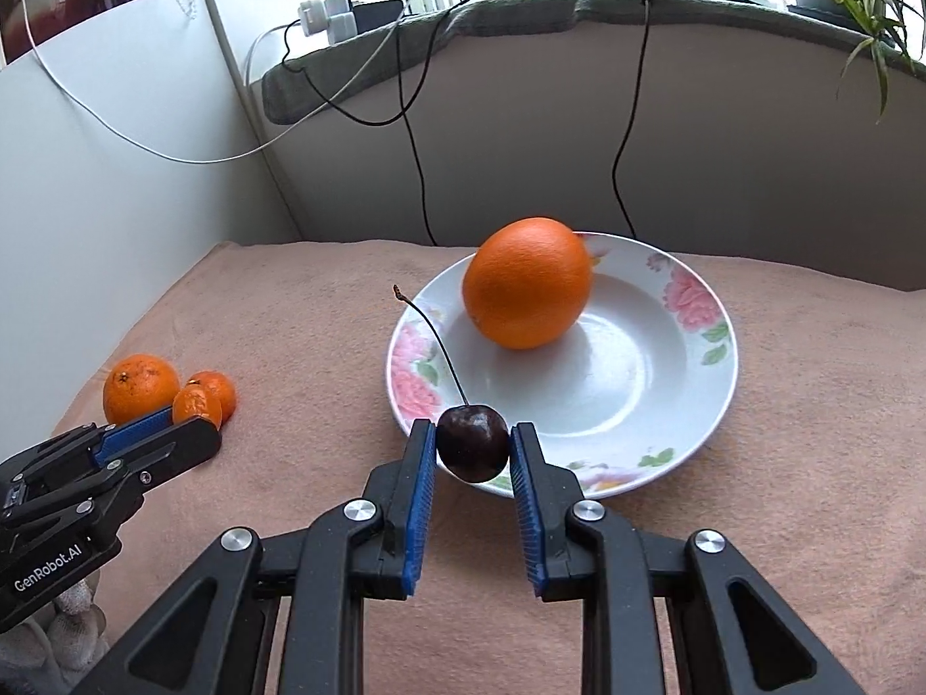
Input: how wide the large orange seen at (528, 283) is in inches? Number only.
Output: 2.8
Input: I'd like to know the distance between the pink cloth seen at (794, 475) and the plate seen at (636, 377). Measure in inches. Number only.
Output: 4.0
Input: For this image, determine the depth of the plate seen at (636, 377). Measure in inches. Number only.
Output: 7.8
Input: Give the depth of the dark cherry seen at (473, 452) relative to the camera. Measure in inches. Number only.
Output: 4.5
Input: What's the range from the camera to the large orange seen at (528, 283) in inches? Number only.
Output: 7.5
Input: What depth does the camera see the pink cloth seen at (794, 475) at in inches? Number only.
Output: 5.4
